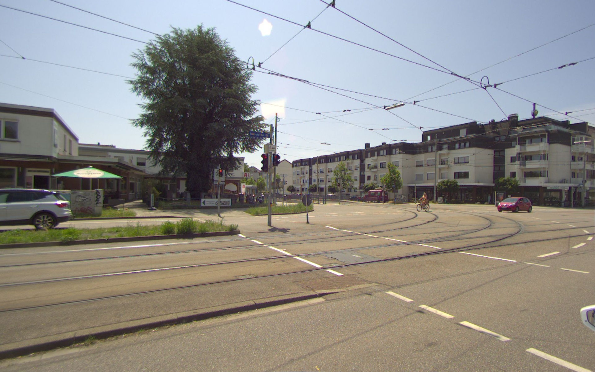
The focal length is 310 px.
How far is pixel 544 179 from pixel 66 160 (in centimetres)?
6615

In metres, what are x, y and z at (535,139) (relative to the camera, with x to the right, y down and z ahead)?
(44.40, -8.82, 57.57)

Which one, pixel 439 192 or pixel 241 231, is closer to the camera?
pixel 241 231

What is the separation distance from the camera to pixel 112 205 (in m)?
23.0

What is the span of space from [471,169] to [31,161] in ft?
204

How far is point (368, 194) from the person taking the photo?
62.9 metres

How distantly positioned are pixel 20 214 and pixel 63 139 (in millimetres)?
19818

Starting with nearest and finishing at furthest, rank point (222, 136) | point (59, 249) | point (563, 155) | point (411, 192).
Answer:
1. point (59, 249)
2. point (222, 136)
3. point (563, 155)
4. point (411, 192)

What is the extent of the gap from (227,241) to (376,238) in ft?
16.0

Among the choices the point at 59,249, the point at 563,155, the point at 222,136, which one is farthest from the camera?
the point at 563,155

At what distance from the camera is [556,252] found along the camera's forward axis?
335 inches

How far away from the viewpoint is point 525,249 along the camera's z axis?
8.82 meters

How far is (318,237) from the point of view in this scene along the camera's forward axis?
411 inches

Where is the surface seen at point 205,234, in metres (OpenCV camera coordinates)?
(-3.26, 1.54, 10.51)

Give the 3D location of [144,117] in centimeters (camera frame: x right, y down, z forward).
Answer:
(-1499, -659, 2955)

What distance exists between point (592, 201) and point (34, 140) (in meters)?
82.3

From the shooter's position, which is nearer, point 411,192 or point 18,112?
point 18,112

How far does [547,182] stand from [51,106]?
65.7 metres

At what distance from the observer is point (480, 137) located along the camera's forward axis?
189 ft

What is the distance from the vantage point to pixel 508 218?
19.9 m

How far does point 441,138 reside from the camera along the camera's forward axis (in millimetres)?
62005

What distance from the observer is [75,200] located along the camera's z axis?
1216cm

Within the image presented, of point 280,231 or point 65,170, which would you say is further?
point 65,170
